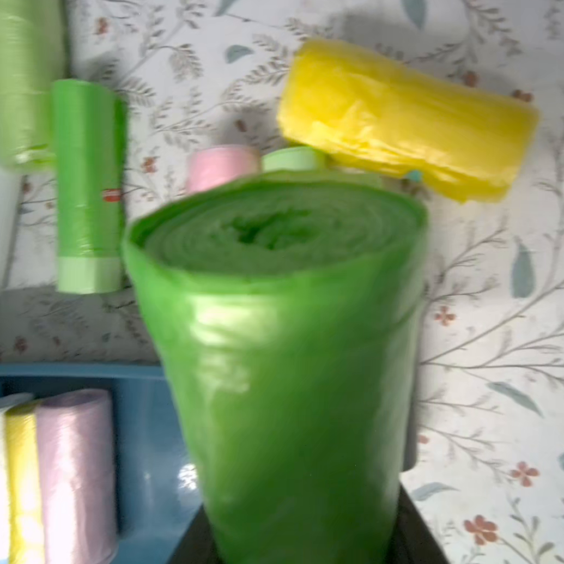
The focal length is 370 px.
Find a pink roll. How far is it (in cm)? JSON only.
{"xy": [72, 417], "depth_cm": 27.8}
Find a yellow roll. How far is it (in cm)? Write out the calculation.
Pixel: (392, 120)
Edges: (287, 83), (521, 162)
Span in the image = sqrt((521 - 287)^2 + (162 - 83)^2) = 247 px
Real span: about 13.0 cm
Depth = focal length * real span / span in the image = 370 * 13.0 / 247 = 19.5 cm
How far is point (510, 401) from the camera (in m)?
0.229
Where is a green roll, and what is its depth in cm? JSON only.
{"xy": [87, 107], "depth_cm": 26.5}
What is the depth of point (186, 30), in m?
0.275
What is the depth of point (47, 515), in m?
0.279
